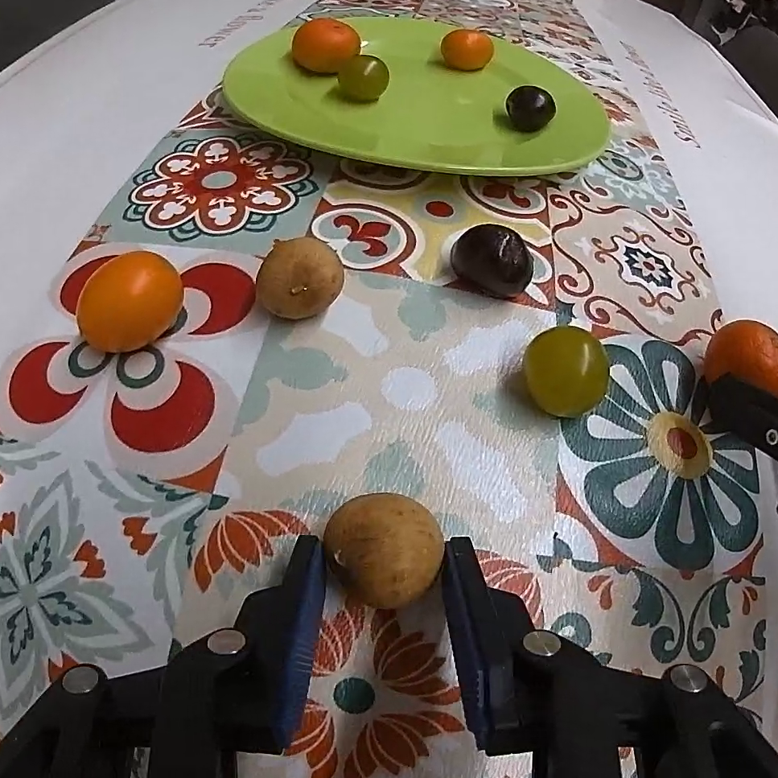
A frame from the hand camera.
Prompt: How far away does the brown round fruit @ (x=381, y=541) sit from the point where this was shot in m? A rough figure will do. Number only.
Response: 0.11

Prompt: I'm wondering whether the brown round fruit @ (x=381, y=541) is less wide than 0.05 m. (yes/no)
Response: yes

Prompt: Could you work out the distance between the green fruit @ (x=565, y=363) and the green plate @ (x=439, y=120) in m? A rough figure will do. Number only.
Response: 0.17

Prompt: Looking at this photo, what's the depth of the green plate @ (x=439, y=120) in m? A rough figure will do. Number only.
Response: 0.23

